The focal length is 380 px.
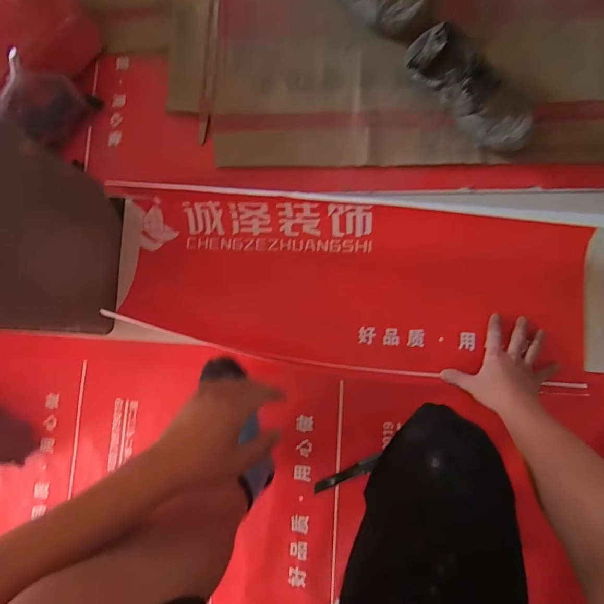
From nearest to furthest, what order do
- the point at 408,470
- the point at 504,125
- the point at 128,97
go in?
the point at 408,470 < the point at 504,125 < the point at 128,97

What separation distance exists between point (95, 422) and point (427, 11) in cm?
107.4

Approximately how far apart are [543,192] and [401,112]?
28.1cm

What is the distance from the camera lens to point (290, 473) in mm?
664

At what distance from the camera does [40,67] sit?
69.3cm

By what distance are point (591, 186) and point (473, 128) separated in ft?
0.694

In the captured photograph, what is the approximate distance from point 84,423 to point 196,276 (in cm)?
35.9

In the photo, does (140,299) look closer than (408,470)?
No

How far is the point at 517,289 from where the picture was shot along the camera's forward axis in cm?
72.9

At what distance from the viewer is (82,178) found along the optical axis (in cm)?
67.5

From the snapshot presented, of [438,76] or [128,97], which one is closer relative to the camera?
[438,76]

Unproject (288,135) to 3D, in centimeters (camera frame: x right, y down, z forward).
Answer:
(-2.6, -31.7, 72.5)

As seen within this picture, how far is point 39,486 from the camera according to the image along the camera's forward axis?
28.99 inches

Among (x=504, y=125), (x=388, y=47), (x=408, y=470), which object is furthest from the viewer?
(x=388, y=47)

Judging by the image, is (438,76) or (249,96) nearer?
(438,76)

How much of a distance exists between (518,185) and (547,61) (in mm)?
235

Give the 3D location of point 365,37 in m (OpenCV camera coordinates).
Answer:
(0.116, -0.484, 0.698)

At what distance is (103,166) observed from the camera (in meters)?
0.778

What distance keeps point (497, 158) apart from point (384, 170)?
19.5 cm

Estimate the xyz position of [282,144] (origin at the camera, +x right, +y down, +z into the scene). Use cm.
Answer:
(-3.7, -30.0, 72.7)

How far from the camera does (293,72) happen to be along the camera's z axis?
729 millimetres

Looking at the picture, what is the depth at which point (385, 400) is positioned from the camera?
0.662 meters

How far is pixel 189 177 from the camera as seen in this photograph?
2.398 ft
